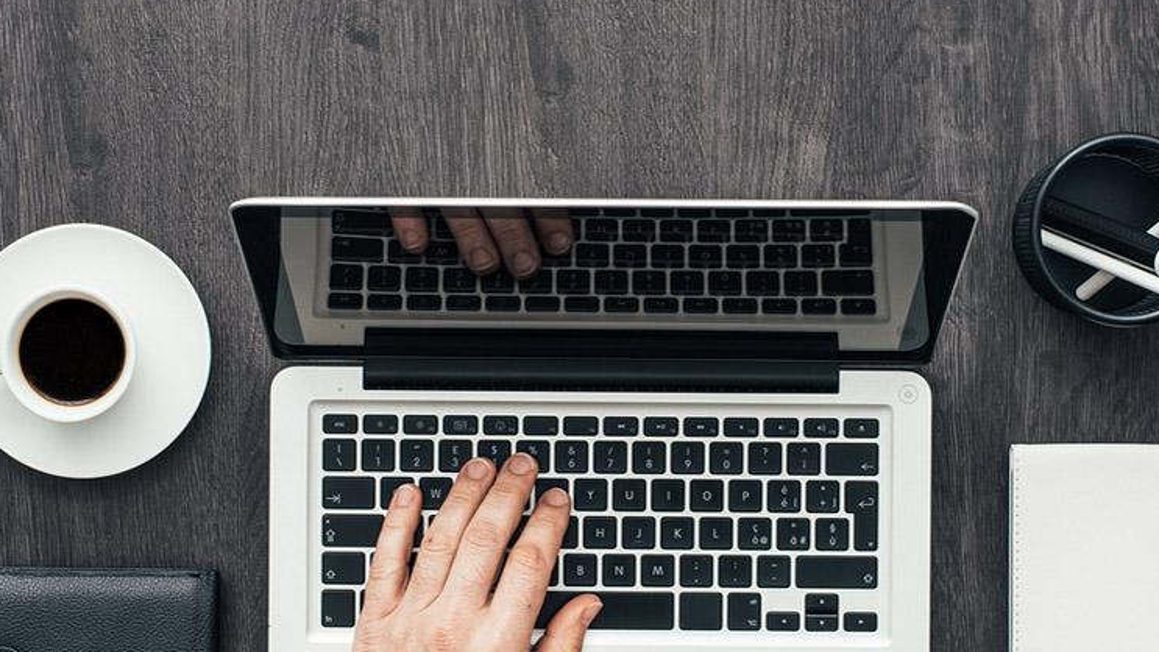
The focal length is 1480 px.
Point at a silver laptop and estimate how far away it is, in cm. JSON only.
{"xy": [652, 454], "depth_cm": 72.6}
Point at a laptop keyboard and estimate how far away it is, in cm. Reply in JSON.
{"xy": [638, 510], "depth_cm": 72.6}
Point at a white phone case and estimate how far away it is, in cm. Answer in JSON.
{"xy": [1092, 610], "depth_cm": 72.6}
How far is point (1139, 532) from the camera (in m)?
0.724
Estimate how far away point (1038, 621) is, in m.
0.727
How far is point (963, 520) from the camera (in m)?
0.741
